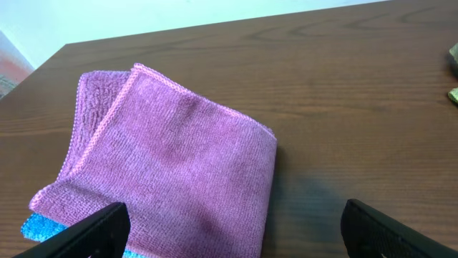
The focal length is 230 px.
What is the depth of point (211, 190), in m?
0.17
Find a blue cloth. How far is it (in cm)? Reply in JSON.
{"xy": [40, 228], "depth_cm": 16.9}
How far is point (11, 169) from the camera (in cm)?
33.2
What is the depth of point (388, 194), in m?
0.22
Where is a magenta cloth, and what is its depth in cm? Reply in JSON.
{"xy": [170, 155], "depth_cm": 17.3}
